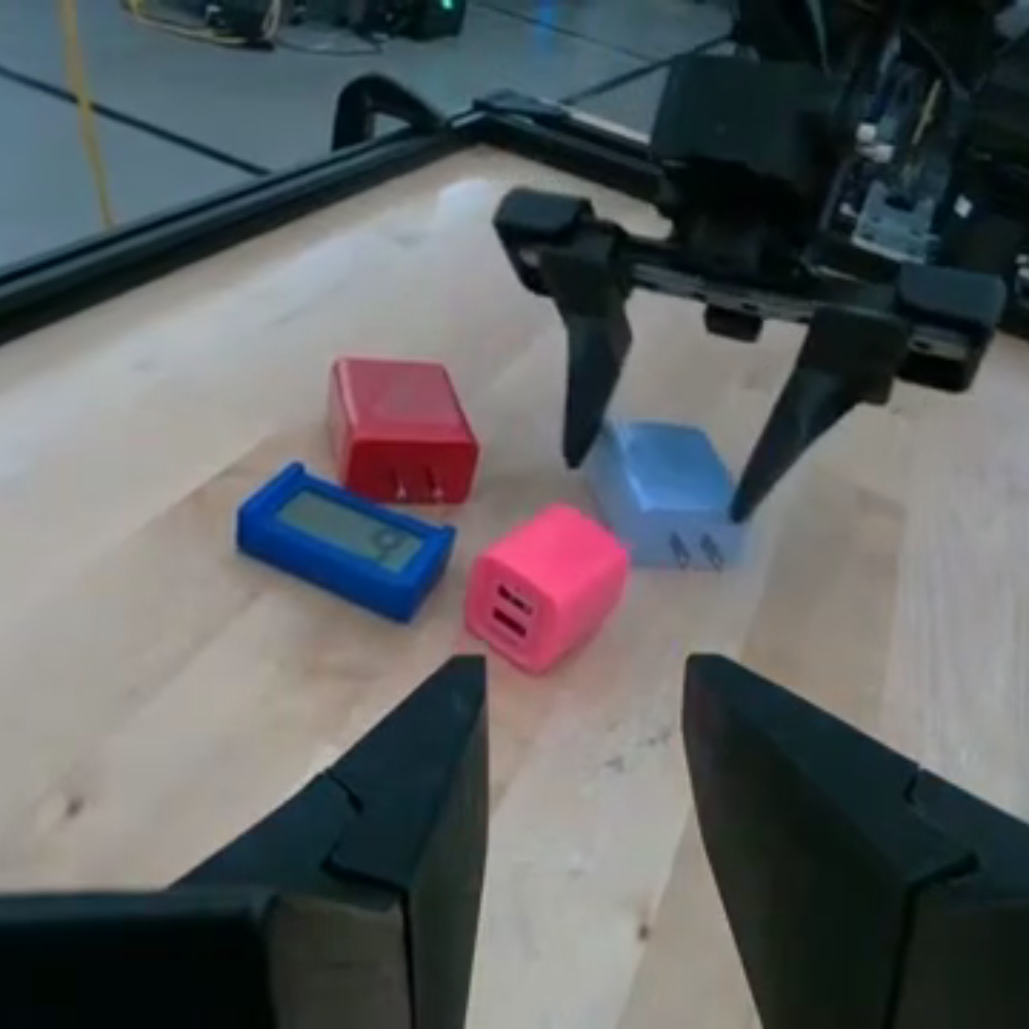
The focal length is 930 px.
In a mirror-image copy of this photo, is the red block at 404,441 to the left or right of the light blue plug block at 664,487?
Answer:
right
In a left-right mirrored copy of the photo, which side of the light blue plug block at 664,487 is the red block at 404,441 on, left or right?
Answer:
right
